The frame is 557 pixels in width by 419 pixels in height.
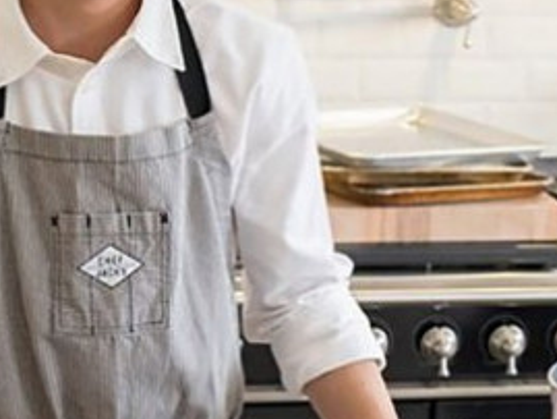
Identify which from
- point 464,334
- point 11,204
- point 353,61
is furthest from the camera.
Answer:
point 353,61

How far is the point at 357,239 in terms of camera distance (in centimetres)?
277

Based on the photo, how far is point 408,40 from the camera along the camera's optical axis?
334 cm

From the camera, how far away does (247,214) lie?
6.22 feet

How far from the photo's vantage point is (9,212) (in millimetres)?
1789

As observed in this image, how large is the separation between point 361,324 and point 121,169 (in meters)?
0.32

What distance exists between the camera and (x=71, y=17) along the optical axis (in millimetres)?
1821

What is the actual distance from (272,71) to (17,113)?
0.95ft

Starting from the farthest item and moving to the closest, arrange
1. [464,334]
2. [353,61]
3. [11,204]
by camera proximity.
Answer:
[353,61] → [464,334] → [11,204]

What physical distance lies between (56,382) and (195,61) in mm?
388

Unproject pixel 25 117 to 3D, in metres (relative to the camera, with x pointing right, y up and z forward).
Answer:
(-0.28, 0.10, 1.81)

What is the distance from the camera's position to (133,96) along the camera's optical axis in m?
1.83

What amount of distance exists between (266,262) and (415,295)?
0.85m

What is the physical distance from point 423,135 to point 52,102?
1.47 meters

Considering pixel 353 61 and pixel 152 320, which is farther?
pixel 353 61

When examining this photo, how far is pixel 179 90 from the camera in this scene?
1850 mm

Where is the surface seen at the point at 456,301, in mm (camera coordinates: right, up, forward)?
(291, -150, 2714)

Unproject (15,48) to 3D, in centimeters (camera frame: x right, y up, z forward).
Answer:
(-29, 17, 179)

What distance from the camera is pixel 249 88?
1858 millimetres

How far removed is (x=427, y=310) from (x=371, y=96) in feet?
2.43

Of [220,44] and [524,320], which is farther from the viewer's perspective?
[524,320]

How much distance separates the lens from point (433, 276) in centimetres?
275

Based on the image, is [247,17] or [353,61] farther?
[353,61]
